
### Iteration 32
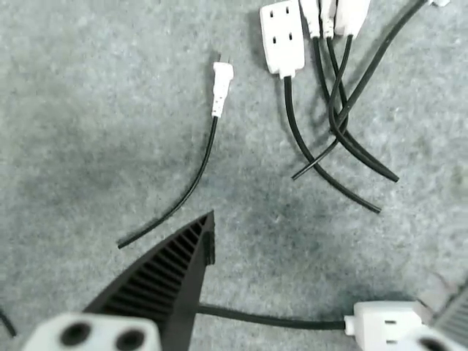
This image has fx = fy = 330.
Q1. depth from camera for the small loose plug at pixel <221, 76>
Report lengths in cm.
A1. 24.3


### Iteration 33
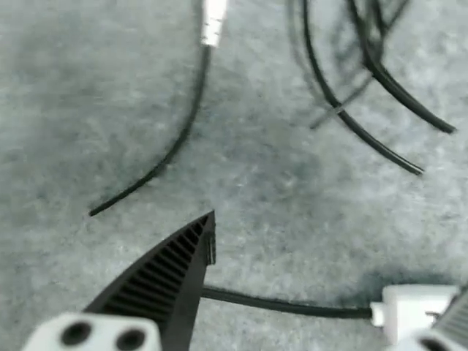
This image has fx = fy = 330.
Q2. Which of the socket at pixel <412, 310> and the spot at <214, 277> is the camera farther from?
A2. spot at <214, 277>

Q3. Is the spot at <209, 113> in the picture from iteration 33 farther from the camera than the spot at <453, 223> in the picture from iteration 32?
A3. Nope.

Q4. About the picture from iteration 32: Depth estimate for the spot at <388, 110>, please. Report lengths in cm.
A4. 24.4

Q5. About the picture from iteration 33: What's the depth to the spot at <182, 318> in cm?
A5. 9.5

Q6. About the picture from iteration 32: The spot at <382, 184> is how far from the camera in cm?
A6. 23.6

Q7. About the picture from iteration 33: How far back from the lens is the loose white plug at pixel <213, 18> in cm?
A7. 18.5

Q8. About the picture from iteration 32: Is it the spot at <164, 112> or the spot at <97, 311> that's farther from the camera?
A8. spot at <164, 112>

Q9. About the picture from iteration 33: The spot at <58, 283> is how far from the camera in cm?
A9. 20.3

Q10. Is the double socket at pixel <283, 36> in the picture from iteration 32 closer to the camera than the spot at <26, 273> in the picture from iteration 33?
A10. Nope.

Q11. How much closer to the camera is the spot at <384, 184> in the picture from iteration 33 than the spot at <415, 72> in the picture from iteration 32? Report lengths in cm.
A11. 6.3

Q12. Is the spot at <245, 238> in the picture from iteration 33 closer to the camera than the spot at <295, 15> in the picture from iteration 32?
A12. Yep.

